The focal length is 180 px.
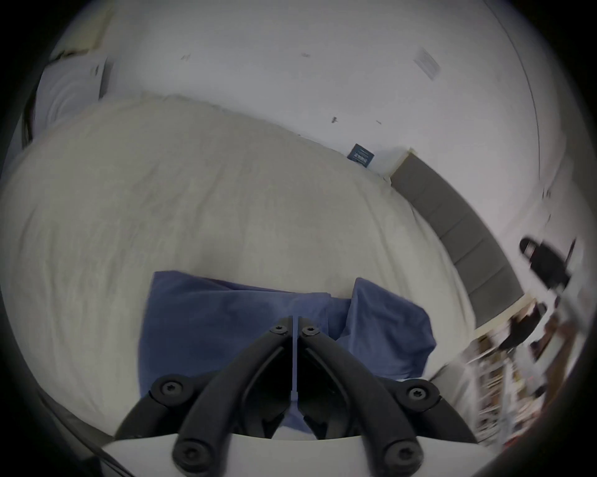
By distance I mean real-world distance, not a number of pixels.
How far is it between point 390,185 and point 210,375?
1338 millimetres

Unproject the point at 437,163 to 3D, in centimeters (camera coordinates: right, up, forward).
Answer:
(123.0, 67.7, 116.1)

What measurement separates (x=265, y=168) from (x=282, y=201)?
0.421 feet

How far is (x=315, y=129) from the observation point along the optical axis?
959mm

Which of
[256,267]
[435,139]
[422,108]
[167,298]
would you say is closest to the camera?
[167,298]

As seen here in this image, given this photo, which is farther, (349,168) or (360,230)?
(349,168)

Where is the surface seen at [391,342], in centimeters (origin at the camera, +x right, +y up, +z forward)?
(14.9, -16.5, 22.7)

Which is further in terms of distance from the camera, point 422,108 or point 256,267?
point 422,108

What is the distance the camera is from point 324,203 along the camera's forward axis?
0.441 meters

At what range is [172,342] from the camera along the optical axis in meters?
0.122

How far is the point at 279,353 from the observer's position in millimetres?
72

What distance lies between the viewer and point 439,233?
2.415ft

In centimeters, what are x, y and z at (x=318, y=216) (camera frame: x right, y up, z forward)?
(4.5, 5.2, 39.0)

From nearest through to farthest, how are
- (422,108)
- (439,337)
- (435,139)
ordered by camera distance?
(439,337)
(422,108)
(435,139)

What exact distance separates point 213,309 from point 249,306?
0.128ft

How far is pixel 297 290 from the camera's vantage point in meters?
0.246

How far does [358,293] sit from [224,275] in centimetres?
19.0

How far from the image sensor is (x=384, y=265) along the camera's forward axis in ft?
1.331

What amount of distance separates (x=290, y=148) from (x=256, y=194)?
390 mm

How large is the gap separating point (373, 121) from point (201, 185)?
1.149 meters

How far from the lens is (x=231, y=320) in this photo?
16.2 centimetres

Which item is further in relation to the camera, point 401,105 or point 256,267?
point 401,105

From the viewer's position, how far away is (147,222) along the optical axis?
0.184 m
